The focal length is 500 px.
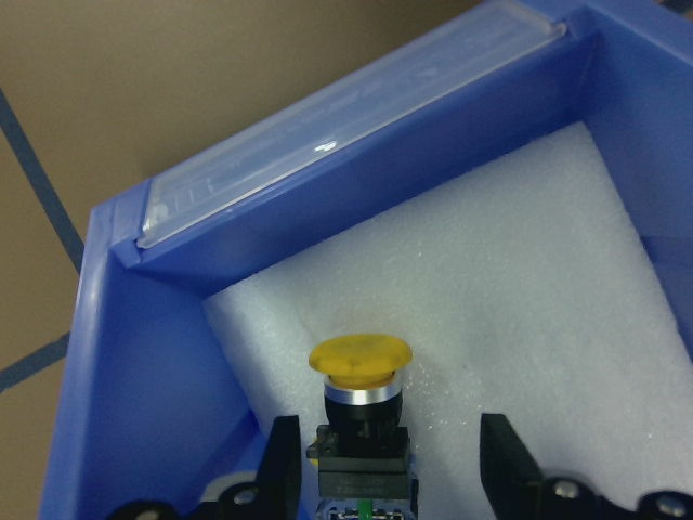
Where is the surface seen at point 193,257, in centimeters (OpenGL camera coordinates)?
(-5.9, 0.1, -18.8)

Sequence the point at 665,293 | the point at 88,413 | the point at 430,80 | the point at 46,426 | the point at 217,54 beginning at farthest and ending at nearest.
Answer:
the point at 46,426 → the point at 217,54 → the point at 665,293 → the point at 430,80 → the point at 88,413

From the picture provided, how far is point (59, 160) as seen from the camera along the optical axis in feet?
0.77

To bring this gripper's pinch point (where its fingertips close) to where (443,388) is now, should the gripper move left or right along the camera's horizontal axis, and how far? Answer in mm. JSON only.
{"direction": "right", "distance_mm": 26}

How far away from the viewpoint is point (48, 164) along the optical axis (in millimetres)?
237

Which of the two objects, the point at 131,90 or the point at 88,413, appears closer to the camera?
the point at 88,413

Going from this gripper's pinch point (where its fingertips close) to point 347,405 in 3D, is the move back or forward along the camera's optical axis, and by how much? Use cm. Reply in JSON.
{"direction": "forward", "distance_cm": 1.9}

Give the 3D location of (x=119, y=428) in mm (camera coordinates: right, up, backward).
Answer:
(-70, -52, -152)

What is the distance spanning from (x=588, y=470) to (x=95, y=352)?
0.19m

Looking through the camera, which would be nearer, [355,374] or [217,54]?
[355,374]

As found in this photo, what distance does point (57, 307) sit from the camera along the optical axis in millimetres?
241

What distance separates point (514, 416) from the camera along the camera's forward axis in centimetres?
20.2

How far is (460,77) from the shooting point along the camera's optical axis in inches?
6.36

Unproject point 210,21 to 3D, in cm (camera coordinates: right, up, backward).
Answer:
(-6.3, 10.7, -22.5)

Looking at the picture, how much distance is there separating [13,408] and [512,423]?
23.7 centimetres

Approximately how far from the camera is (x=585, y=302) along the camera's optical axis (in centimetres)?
19.8

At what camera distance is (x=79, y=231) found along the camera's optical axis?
9.35 inches

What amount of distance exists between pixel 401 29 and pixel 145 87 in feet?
0.39

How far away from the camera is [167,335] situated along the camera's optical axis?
0.19m

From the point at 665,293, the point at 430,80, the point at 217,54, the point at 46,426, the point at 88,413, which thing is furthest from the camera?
the point at 46,426

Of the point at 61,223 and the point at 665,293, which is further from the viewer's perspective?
the point at 61,223

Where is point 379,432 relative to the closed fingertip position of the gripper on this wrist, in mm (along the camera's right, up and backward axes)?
(-2, -4, -21)

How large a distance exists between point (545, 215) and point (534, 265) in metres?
0.02

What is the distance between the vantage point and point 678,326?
19.4cm

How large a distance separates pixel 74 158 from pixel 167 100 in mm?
53

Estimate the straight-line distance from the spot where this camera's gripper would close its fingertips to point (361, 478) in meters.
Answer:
0.03

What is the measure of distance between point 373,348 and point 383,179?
0.07 m
